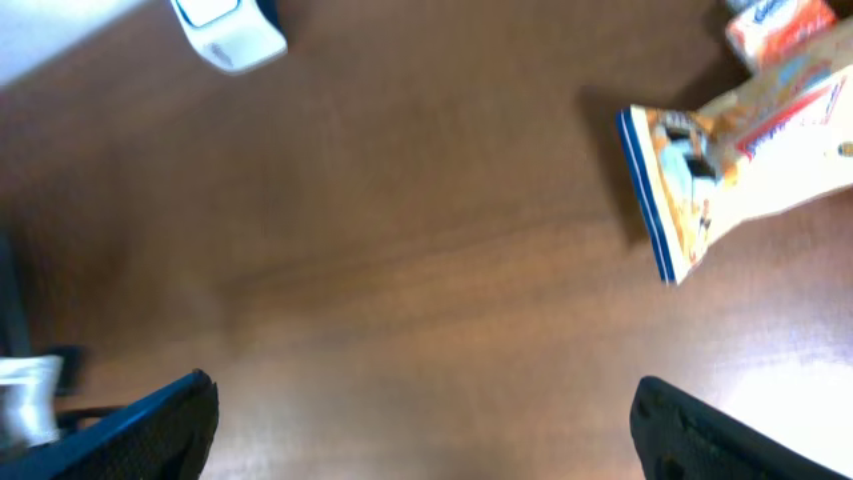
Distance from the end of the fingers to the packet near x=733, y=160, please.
About 30.7 centimetres
